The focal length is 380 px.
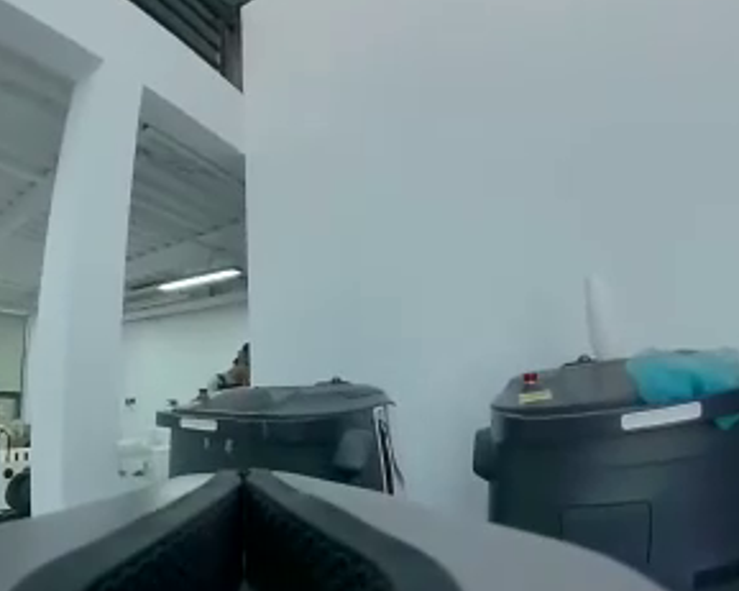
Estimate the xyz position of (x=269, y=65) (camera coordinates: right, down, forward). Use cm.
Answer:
(-53.3, -140.2, 206.9)

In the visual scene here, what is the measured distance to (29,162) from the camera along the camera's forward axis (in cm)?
185.7

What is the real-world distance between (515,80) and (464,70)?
232mm

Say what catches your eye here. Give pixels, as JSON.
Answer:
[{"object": "bins", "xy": [622, 454]}]

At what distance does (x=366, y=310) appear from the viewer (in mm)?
1623

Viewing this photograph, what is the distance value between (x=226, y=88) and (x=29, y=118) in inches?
47.90

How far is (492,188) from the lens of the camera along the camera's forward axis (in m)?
1.531

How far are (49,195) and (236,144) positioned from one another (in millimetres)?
1482

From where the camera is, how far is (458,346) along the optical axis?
1.484 metres

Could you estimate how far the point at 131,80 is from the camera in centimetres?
126.2

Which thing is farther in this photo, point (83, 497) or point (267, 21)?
point (267, 21)

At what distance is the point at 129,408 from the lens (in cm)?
500.6

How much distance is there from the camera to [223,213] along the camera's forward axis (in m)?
3.197

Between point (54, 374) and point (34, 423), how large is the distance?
0.687 feet

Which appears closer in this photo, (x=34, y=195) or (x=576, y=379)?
(x=576, y=379)

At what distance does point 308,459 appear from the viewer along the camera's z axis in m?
0.820

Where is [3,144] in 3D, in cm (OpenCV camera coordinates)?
(-224.4, -98.6, 161.1)
